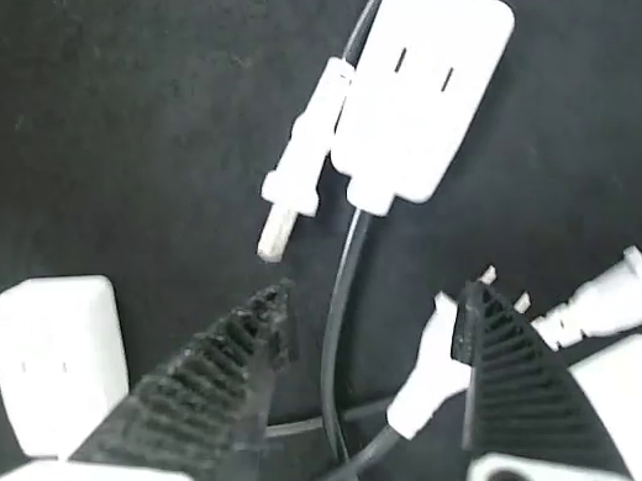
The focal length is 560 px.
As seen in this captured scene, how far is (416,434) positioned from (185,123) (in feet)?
0.39

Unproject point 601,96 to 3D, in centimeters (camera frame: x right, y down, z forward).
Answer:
(7.5, -3.8, 14.7)

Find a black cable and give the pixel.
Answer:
(337, 308)

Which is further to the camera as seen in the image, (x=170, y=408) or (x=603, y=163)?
(x=603, y=163)

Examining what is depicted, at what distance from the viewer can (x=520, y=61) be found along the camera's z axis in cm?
14.6

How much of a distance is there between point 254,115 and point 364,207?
4.1 cm

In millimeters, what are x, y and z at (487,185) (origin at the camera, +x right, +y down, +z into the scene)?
(47, -15, 156)

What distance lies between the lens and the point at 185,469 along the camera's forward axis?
0.269 feet

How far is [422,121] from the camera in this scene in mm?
134

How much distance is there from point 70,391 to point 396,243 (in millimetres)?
103

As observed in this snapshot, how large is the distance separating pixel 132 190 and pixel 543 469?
0.432ft

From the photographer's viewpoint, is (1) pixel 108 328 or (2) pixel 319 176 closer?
(2) pixel 319 176

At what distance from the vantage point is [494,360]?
10.3 cm

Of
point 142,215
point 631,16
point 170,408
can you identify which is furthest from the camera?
point 142,215

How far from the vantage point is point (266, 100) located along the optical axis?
6.10 inches

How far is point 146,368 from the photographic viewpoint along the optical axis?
182 millimetres

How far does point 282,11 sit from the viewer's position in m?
0.15

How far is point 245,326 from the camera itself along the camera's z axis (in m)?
0.12
